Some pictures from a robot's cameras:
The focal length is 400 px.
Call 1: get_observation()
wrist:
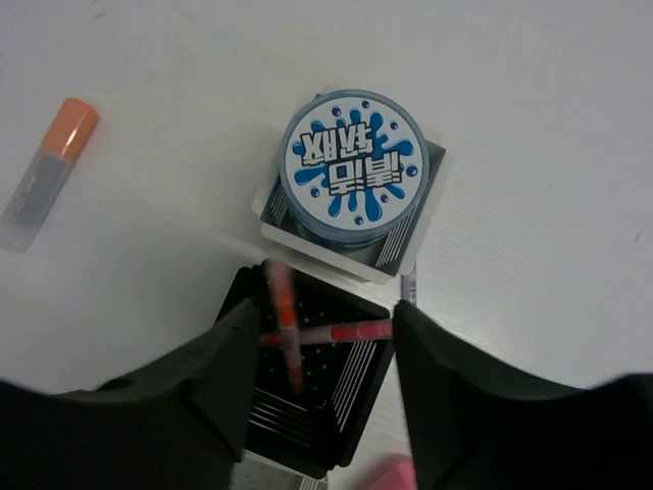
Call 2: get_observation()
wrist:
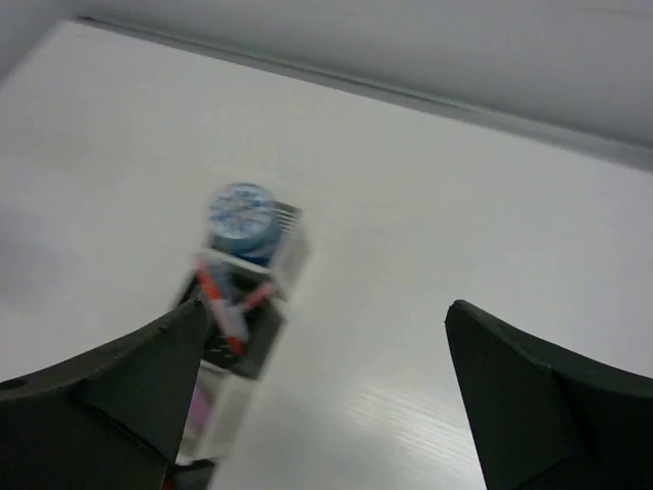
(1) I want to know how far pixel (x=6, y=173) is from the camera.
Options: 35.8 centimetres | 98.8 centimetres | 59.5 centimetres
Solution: 59.5 centimetres
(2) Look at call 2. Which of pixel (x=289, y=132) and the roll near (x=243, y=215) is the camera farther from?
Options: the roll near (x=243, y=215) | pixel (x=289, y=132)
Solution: pixel (x=289, y=132)
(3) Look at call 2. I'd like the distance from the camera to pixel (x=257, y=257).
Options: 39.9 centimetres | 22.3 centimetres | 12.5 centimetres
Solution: 39.9 centimetres
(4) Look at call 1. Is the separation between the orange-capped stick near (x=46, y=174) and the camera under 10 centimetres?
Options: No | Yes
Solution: No
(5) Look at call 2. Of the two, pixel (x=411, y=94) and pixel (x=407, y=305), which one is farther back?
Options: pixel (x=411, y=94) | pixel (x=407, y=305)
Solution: pixel (x=411, y=94)
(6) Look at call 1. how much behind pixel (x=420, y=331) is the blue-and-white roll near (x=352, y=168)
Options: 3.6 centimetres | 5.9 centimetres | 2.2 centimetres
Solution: 5.9 centimetres
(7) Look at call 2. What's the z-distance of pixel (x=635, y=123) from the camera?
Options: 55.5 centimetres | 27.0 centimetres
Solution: 55.5 centimetres
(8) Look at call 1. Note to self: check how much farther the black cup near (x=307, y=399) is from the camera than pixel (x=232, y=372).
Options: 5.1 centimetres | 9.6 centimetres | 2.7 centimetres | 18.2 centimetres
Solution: 18.2 centimetres
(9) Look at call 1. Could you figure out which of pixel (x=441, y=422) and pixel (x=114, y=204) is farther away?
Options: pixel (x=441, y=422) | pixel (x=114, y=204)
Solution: pixel (x=114, y=204)
